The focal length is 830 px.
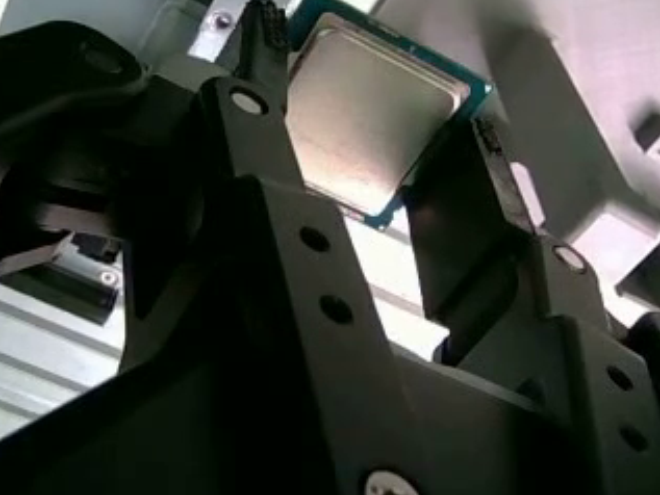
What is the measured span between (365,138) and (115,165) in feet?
0.183

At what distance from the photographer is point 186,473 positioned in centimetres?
6.8

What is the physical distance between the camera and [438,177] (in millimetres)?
149

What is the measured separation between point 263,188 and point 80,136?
27 mm

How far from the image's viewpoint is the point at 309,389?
0.232 ft

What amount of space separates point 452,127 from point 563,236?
13.1 cm

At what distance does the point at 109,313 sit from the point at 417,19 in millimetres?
199

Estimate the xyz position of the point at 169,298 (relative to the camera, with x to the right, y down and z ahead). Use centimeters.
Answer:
(-1.9, 0.6, 10.1)

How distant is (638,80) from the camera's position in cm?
38.3

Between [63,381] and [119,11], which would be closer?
[119,11]

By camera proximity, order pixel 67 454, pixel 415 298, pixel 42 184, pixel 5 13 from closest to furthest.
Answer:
pixel 67 454 < pixel 42 184 < pixel 5 13 < pixel 415 298

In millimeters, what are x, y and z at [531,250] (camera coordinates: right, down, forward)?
(29, 0, 122)

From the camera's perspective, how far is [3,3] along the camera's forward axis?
201 millimetres

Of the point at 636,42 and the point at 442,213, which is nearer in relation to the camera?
the point at 442,213

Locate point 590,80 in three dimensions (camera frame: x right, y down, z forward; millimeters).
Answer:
(122, -79, 383)

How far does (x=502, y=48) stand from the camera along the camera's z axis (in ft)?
1.225

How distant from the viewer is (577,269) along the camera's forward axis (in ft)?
0.401

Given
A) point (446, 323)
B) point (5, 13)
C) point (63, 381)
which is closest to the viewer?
point (446, 323)

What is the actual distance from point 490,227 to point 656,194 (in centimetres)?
32.6

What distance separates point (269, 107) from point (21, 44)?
3.3cm

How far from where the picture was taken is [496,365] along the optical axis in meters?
0.115

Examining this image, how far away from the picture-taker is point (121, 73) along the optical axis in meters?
0.104

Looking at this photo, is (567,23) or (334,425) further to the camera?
(567,23)
